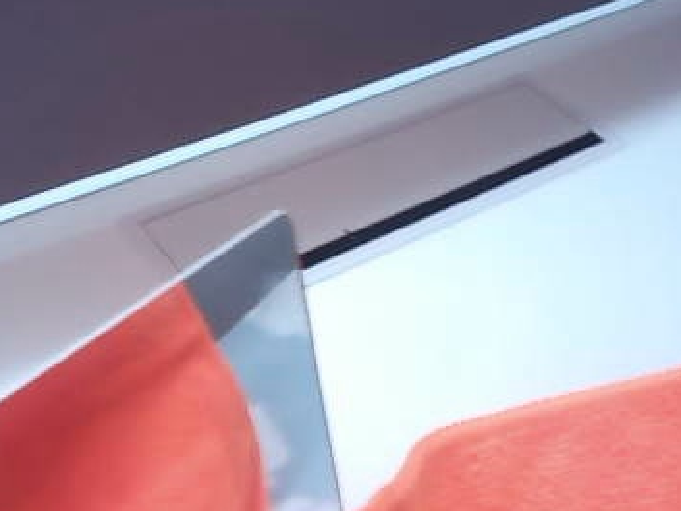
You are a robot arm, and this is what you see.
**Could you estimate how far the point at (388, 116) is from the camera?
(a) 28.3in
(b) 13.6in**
(a) 28.3in

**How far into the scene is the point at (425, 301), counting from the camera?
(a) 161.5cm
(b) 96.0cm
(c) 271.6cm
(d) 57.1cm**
(d) 57.1cm

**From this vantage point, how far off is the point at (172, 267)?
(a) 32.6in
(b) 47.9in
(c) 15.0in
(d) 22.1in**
(d) 22.1in

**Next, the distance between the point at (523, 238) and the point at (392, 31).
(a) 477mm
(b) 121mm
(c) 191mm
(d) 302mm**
(c) 191mm

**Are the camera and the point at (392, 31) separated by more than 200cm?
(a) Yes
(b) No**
(b) No

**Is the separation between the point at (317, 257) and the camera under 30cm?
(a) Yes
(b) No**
(b) No

